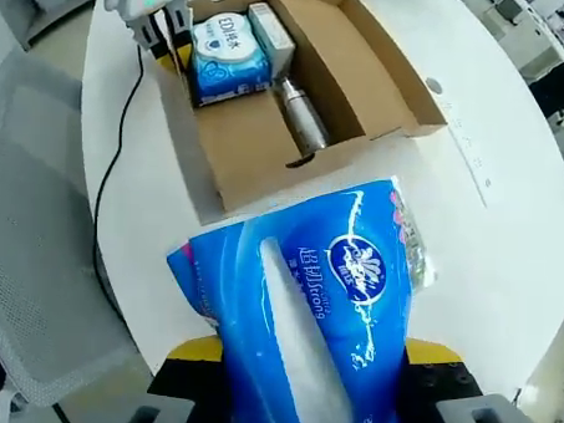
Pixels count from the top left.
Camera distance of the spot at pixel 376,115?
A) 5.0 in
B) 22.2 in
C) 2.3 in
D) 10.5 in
D

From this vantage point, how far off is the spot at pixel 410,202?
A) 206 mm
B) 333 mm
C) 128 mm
B

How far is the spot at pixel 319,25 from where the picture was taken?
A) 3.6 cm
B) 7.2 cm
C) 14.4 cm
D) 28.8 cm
D

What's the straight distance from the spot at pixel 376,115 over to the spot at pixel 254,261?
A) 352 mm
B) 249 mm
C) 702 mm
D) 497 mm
B

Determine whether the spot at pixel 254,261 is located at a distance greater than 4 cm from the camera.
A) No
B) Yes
B

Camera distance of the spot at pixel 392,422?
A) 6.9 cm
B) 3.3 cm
A

